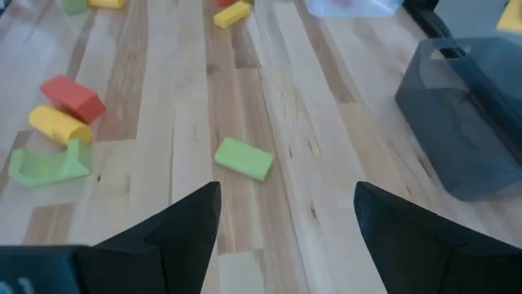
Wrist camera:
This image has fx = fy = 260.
Operator: Dragging the yellow block @ x=62, y=127 to the right in the image: toward the centre or away from the centre?
Robot: Toward the centre
Operator: If a strip of tape covers one side edge of the picture far enough to hide the green block @ x=238, y=156 but not the red block @ x=75, y=99, which edge is it on: right or left?
Robot: Right
Operator: To keep the yellow block @ x=62, y=127 from colliding with the green block @ x=238, y=156, which sideways direction in the image should it not be moved, right or left?
Robot: Right
Operator: In normalised coordinates running from -1 at the right edge to +1 at the left edge, is the red block @ x=75, y=99's horizontal coordinate negative or positive?
Robot: Positive
